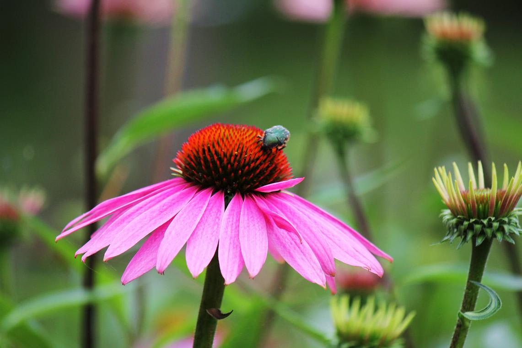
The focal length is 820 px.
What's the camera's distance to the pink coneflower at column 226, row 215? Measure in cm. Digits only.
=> 21.5
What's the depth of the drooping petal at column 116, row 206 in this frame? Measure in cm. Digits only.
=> 23.3
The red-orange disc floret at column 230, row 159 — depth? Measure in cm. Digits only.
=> 23.9
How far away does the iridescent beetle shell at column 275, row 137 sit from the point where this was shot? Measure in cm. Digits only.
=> 24.7
